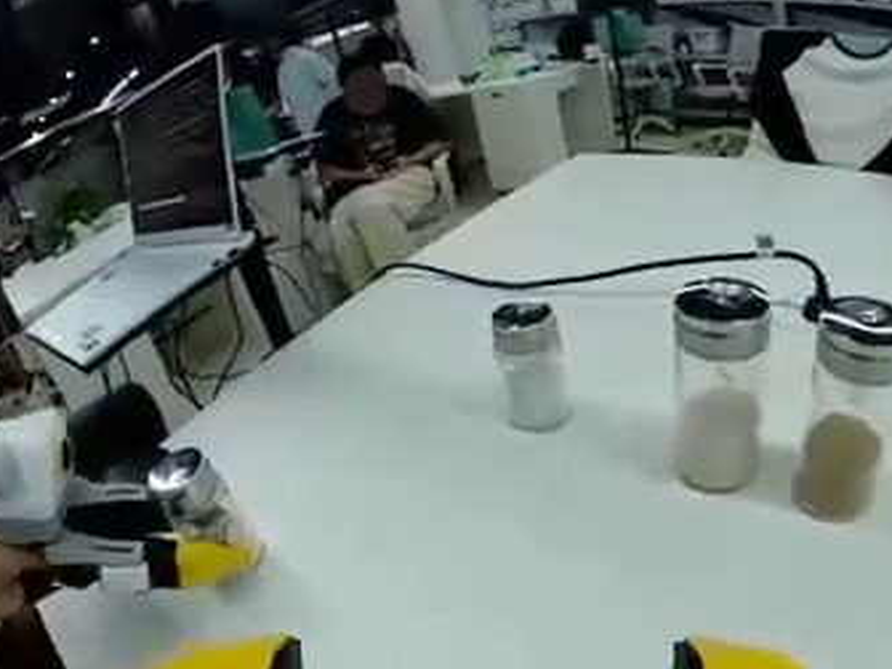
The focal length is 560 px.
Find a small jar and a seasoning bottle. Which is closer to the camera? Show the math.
Small jar: at (861, 366), depth ~ 22.9 cm
Seasoning bottle: at (525, 326), depth ~ 36.5 cm
Depths: 22.9 < 36.5
Closer to the camera: small jar
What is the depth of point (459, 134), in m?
3.548
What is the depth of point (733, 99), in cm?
355.7
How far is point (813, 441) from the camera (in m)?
0.275
